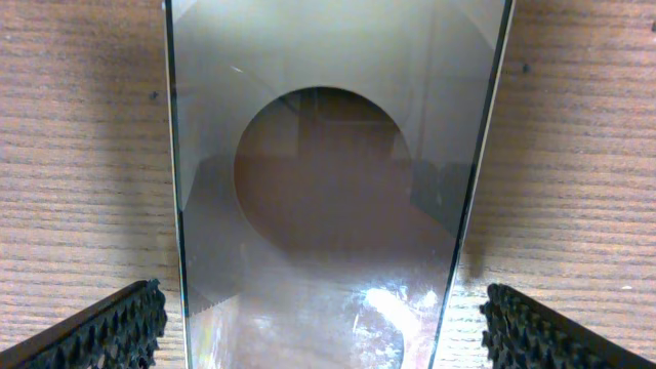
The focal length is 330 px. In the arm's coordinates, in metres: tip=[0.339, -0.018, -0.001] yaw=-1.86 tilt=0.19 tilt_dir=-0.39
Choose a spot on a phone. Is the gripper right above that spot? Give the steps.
Phone: pixel (331, 92)
Where the gripper would land: (326, 296)
Offset right in the picture ~ 0.000 m
Offset up in the picture ~ 0.059 m
Picture right, in the arm's axes = (cos(yaw), sin(yaw)) = (cos(-1.86), sin(-1.86)) = (-0.285, -0.958)
Picture up, in the arm's axes = (-sin(yaw), cos(yaw)) = (0.958, -0.285)
Move = offset right * picture right + offset up * picture up = 0.000 * (-0.285, -0.958) + 0.059 * (0.958, -0.285) = (0.057, -0.017) m
New position = tip + move = (0.339, -0.018) + (0.057, -0.017) = (0.396, -0.035) m
Length of the move = sqrt(0.057**2 + (-0.017)**2) = 0.059 m
Lined up (within 0.02 m)? 0.059 >= 0.02, so no
